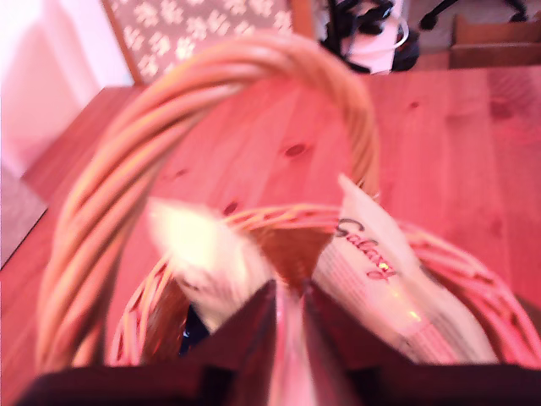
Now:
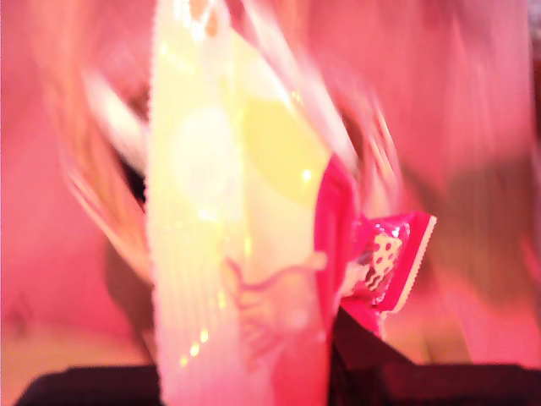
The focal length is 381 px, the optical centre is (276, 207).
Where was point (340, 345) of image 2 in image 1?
on the gripper
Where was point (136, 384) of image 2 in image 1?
on the gripper
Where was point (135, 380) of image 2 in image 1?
on the gripper
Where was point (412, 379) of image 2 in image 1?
on the gripper
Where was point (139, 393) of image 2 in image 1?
on the gripper
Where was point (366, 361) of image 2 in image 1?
on the gripper
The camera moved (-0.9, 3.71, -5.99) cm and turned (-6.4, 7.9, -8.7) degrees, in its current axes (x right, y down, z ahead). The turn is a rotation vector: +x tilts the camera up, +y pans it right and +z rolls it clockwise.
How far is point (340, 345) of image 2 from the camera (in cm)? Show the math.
Match in image 1: it moves with the camera, so can't triangulate
Depth by eye ≈ 8.6 cm
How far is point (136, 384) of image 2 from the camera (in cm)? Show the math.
Match in image 1: it moves with the camera, so can't triangulate
Depth by eye ≈ 5.5 cm
